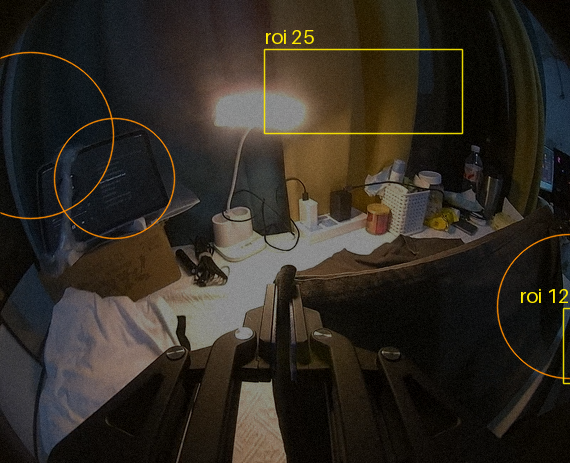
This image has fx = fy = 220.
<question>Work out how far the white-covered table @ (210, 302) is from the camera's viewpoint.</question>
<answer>13.2 inches</answer>
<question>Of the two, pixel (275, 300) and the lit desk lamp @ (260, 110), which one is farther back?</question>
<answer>the lit desk lamp @ (260, 110)</answer>
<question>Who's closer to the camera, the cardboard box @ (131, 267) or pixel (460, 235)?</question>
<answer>the cardboard box @ (131, 267)</answer>
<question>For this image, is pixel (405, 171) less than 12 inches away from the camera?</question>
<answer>no</answer>
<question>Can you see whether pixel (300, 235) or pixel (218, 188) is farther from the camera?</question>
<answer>pixel (300, 235)</answer>
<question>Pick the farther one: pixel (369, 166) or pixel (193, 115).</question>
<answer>pixel (369, 166)</answer>
